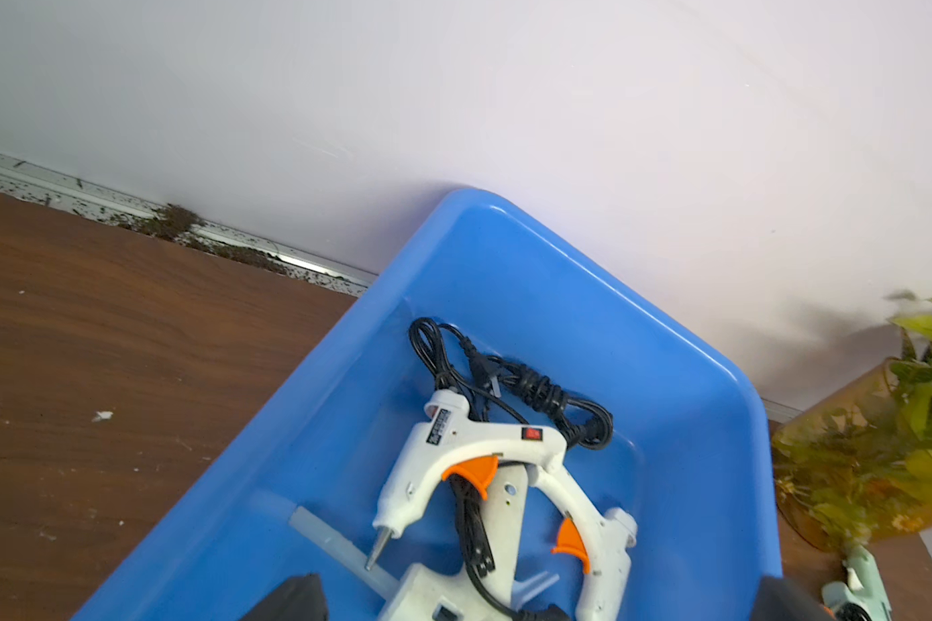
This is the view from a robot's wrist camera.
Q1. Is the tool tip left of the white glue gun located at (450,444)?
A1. No

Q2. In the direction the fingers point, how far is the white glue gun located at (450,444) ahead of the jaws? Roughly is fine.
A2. 7 inches

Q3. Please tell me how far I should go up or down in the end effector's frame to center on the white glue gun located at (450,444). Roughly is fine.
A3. 5 inches down

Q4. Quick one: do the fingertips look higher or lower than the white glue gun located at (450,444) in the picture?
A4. Lower

